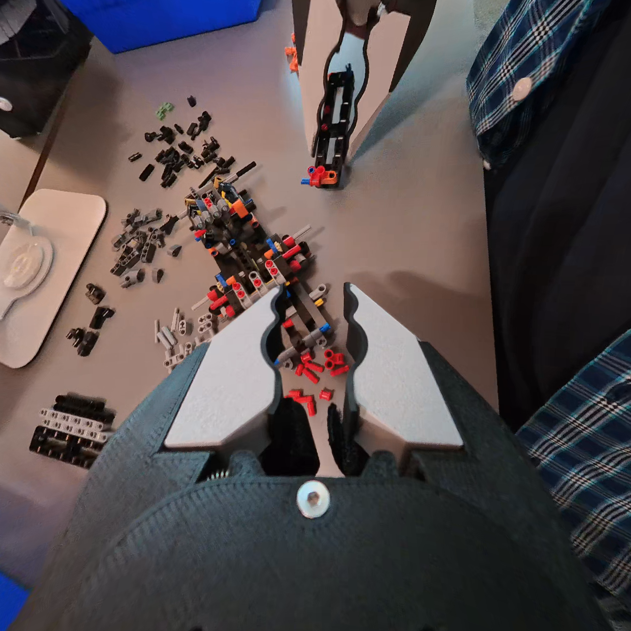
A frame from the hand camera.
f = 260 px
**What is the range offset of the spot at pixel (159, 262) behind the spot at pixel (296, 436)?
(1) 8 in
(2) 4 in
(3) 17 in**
2

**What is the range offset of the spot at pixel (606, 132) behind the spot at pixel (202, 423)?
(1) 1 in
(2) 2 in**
2

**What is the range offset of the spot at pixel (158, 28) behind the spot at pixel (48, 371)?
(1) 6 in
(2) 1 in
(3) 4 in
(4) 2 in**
3

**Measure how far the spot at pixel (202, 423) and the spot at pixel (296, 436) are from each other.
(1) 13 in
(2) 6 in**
2

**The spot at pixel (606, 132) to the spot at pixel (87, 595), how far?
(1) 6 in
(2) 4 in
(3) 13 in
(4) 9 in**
4

